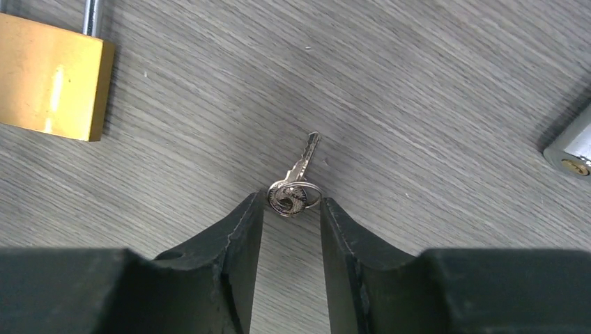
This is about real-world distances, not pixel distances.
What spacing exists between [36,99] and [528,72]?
8.90 inches

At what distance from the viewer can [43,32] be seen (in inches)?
4.84

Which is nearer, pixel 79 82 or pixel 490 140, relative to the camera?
pixel 79 82

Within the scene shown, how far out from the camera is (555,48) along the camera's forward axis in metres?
0.14

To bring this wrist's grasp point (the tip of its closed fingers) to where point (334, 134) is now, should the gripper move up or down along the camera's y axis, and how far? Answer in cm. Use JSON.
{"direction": "up", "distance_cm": 3.3}

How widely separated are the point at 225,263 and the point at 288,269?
0.317ft

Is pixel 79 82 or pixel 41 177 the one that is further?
pixel 41 177

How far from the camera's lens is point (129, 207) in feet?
0.50

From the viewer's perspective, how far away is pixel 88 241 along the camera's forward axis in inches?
6.04

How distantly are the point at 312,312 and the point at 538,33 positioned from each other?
0.593ft

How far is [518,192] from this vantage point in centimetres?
15.6

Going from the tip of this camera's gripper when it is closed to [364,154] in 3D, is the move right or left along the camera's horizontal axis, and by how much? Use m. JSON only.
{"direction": "right", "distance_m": 0.036}

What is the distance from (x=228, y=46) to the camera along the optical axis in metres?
0.14

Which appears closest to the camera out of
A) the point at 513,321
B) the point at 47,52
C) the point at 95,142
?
the point at 513,321

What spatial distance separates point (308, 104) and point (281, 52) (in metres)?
0.03

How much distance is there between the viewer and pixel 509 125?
150 mm

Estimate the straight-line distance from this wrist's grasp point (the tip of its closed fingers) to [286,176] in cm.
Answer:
1.3

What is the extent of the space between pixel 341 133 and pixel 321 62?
3.5 cm

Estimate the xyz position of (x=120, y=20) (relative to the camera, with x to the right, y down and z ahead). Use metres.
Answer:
(-0.081, -0.068, 0.137)

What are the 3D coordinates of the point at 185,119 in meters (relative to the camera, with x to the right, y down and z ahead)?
(-0.054, -0.024, 0.145)

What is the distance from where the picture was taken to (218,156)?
14.8cm

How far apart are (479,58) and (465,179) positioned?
0.06 m

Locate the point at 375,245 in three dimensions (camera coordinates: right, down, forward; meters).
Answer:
(0.022, 0.022, 0.083)

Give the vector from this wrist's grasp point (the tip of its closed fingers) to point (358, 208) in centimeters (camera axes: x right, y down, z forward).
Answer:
(3.5, 0.4, 0.5)

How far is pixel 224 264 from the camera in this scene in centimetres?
6.8

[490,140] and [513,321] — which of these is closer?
[513,321]

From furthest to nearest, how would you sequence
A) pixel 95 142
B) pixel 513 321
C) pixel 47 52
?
pixel 95 142, pixel 47 52, pixel 513 321
